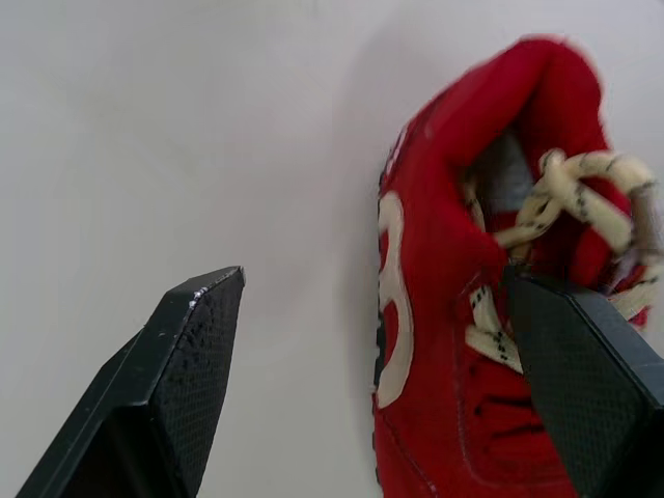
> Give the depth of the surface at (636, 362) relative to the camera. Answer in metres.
0.061 metres
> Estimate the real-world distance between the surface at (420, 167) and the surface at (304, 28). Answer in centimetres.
7.3 centimetres
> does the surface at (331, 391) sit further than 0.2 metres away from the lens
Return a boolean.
False
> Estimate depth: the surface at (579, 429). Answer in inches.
2.7 inches
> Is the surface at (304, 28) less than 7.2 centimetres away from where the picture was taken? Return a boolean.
False
